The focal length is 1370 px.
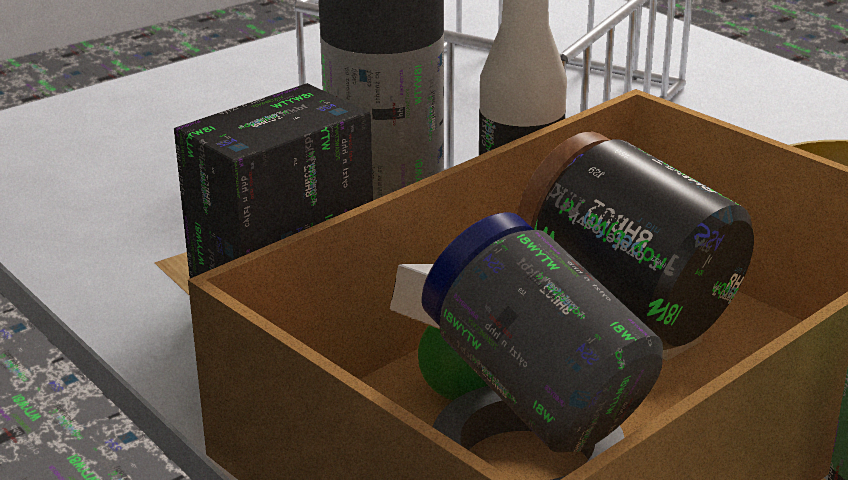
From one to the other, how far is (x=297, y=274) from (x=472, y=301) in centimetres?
16.6

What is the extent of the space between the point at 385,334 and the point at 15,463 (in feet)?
4.925

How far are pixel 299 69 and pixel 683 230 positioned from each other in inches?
20.05

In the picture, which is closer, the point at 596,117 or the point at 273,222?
the point at 273,222

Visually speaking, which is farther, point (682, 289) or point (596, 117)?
point (596, 117)

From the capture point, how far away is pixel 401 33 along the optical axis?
0.932 meters

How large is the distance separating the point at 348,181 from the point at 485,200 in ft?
0.348

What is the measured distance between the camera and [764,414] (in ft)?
2.294

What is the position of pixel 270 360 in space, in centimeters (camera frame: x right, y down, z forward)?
(-7.9, 6.2, 70.9)

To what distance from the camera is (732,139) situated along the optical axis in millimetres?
913

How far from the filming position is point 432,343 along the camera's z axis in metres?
0.820

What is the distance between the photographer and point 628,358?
631 mm

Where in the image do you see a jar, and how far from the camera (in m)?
(541,331), 0.639 m

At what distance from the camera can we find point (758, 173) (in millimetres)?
907

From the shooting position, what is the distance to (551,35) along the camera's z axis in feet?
3.026

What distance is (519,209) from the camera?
76.6 centimetres

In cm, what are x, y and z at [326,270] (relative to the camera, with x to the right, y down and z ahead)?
(-5.8, 1.8, 80.9)

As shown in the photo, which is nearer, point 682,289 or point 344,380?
point 344,380
